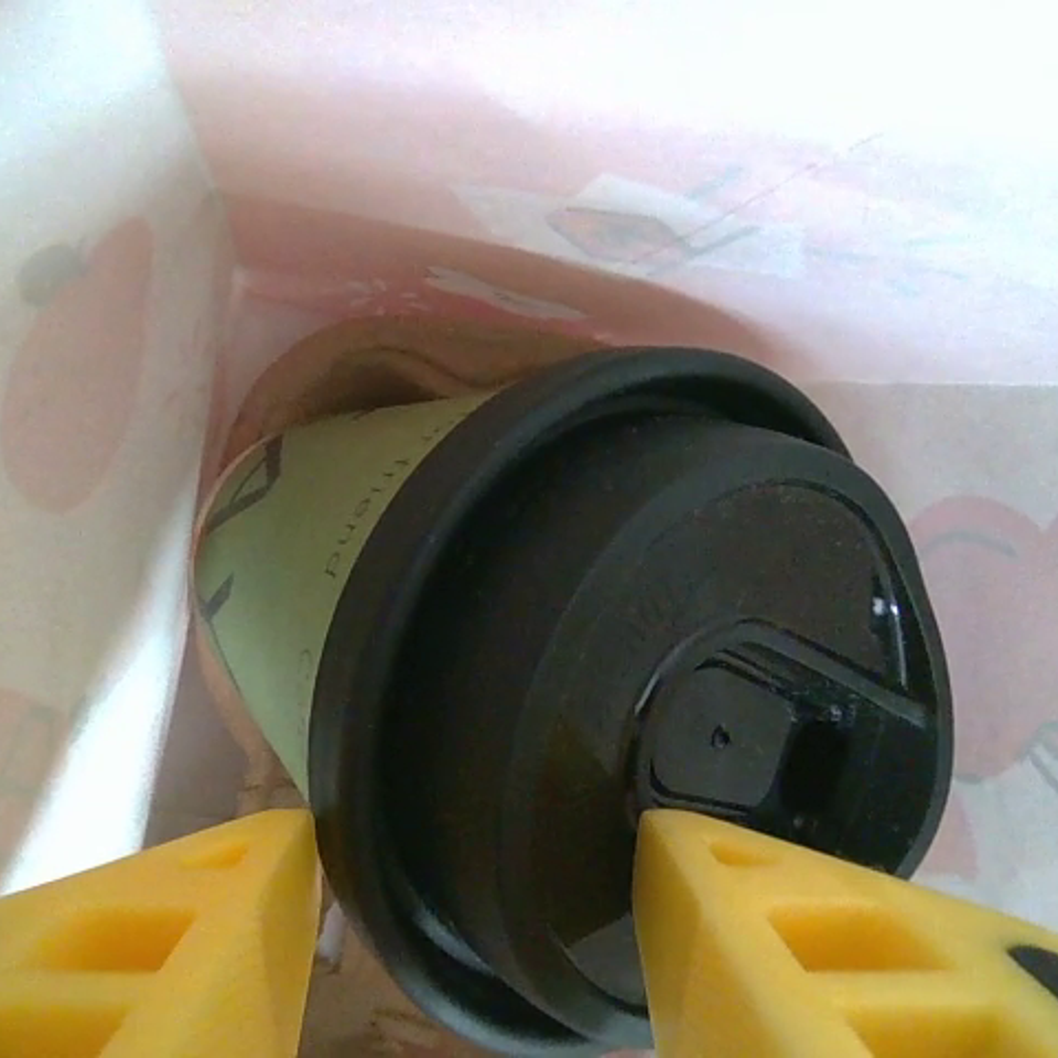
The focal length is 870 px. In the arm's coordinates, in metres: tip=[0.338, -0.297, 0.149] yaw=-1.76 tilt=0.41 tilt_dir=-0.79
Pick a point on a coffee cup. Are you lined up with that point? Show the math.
Coffee cup: pixel (574, 717)
Spot straight below the gripper: (474, 851)
Gap right in the image ≈ 0.009 m
Gap up in the image ≈ 0.016 m
Image right, in the arm's axes = (cos(yaw), sin(yaw)) = (cos(-1.76), sin(-1.76)) = (-0.188, -0.982)
Image up, in the arm's axes = (-sin(yaw), cos(yaw)) = (0.982, -0.188)
Move = gap right × image right + gap up × image up = 0.009 × (-0.188, -0.982) + 0.016 × (0.982, -0.188) = (0.014, -0.012) m
Goal = tip + move = (0.338, -0.297) + (0.014, -0.012) = (0.352, -0.309) m
Length of the move = √(0.014² + (-0.012)²) = 0.018 m
Lined up (within 0.02 m)? 0.018 < 0.02, so yes
